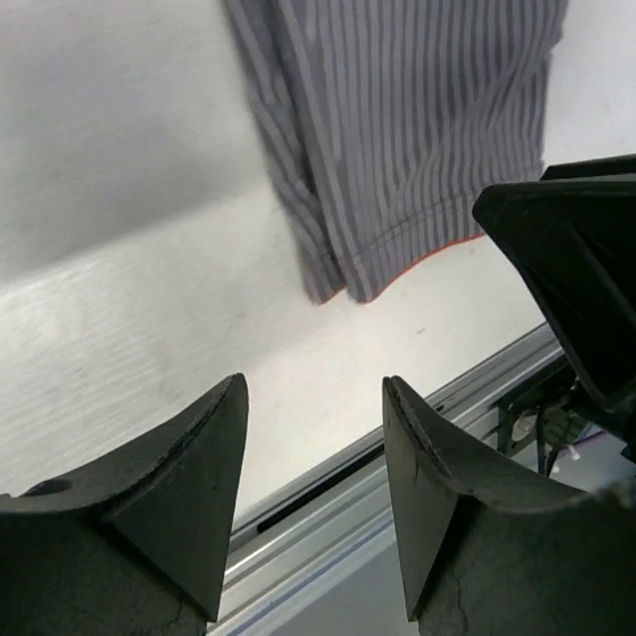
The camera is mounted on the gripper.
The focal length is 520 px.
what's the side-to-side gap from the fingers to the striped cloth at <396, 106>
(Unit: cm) 3.2 centimeters to the right.
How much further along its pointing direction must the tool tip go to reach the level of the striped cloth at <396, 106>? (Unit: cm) 15.1 centimeters.
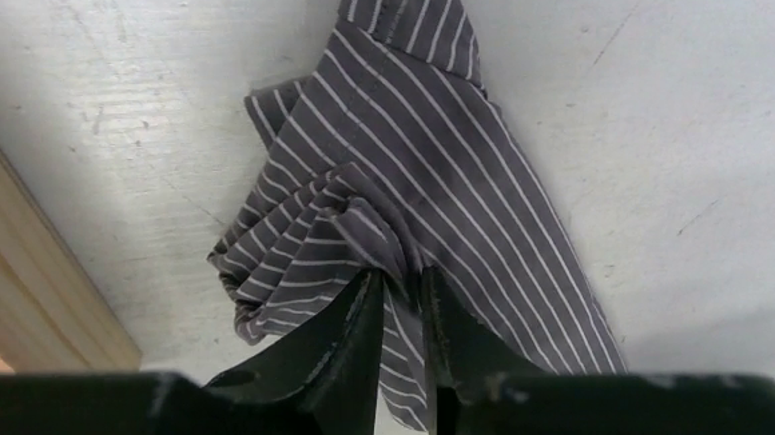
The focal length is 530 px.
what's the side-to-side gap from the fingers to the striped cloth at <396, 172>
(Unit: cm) 0.4 centimeters to the left.
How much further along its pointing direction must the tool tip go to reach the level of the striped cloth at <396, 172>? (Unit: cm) 4.1 centimeters.
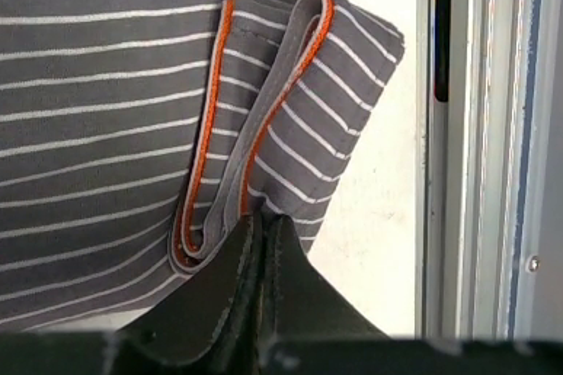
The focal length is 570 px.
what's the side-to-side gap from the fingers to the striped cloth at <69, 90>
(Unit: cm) 4.4 centimeters to the left.
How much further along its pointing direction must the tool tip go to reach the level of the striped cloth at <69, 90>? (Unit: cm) 0.8 centimeters.
